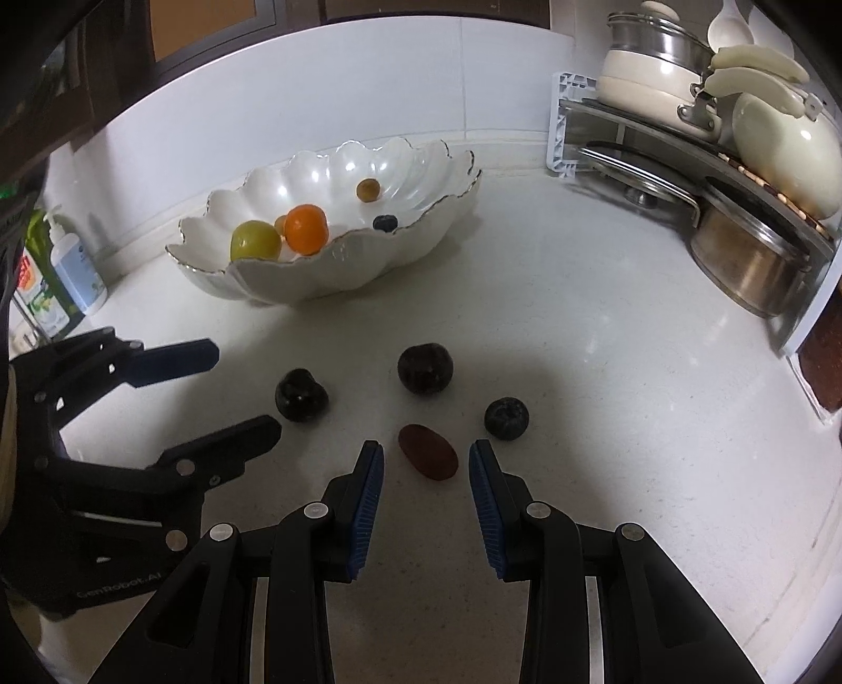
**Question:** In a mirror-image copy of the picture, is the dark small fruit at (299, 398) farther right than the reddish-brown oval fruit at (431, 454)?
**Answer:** yes

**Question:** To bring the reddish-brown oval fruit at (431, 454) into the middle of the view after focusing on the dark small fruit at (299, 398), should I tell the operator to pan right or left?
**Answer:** right

